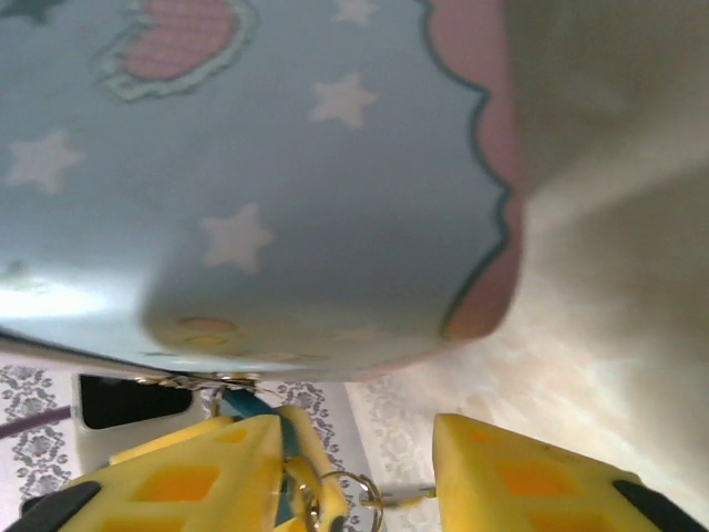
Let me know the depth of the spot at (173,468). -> Close to 0.072m.
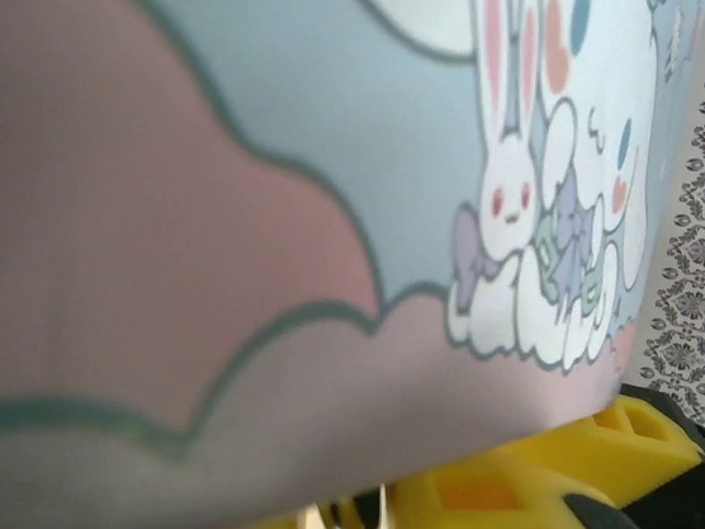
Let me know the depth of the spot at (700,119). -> Close to 0.524m.
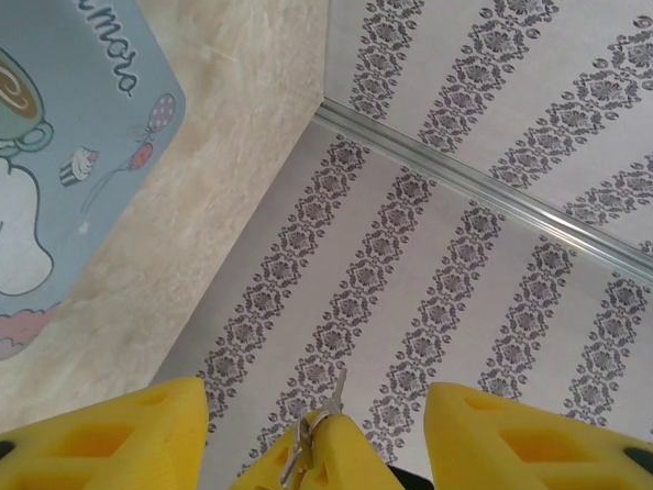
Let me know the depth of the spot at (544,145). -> Close to 0.628m.
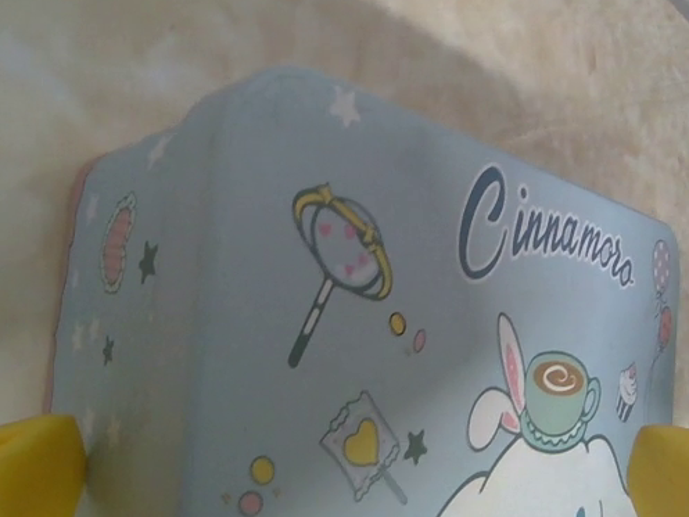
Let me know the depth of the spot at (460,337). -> Close to 0.100m.
